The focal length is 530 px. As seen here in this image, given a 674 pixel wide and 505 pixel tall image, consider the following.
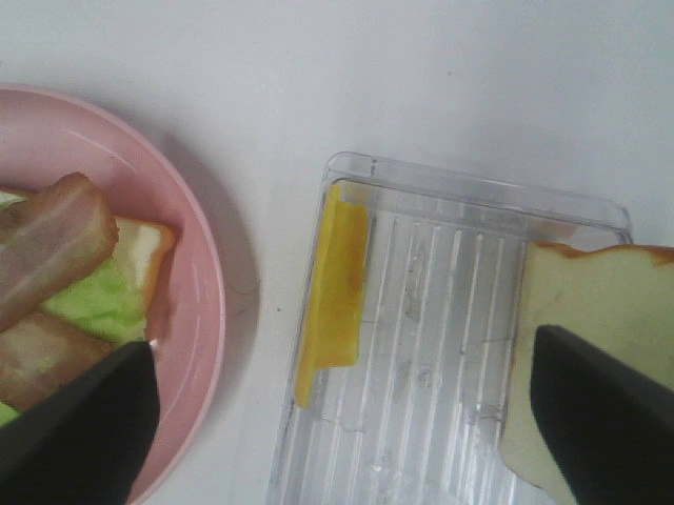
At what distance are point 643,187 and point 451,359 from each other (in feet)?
0.446

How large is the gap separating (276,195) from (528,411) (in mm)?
157

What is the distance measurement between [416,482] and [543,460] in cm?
7.5

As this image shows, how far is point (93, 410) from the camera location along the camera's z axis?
0.092 meters

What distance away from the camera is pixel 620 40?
28.2cm

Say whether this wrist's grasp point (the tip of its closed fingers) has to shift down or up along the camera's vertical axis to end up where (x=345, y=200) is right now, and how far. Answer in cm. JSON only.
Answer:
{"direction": "up", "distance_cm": 4.8}

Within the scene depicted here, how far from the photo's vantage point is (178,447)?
0.233m

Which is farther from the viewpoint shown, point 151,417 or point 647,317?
point 647,317

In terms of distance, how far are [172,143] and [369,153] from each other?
4.00 inches

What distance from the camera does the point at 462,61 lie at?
279 millimetres

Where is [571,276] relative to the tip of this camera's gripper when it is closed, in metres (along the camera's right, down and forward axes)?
(0.097, -0.013, 0.100)

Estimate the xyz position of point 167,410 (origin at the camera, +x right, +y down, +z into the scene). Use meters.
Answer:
(-0.080, 0.084, 0.251)

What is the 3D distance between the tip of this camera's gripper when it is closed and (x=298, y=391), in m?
0.092

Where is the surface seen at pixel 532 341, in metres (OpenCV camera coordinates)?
(0.089, 0.050, 0.242)

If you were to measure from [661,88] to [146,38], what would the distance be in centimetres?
27.1

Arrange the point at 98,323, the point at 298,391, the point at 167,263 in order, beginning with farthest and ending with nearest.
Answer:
the point at 167,263, the point at 98,323, the point at 298,391

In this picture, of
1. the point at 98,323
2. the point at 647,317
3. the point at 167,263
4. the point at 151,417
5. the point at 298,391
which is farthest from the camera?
the point at 167,263

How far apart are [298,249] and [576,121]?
0.161 metres

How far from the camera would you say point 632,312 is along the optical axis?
17.9cm

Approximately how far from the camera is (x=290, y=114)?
0.899 ft

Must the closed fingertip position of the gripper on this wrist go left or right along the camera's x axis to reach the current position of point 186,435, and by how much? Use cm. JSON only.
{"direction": "left", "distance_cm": 6.6}

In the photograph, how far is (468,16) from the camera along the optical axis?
0.280m

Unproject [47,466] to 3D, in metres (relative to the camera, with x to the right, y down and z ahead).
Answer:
(-0.042, 0.034, 0.078)

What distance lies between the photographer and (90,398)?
0.091 meters

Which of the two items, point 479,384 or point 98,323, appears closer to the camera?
point 98,323

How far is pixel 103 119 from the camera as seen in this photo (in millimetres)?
242

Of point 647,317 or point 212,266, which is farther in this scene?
point 212,266
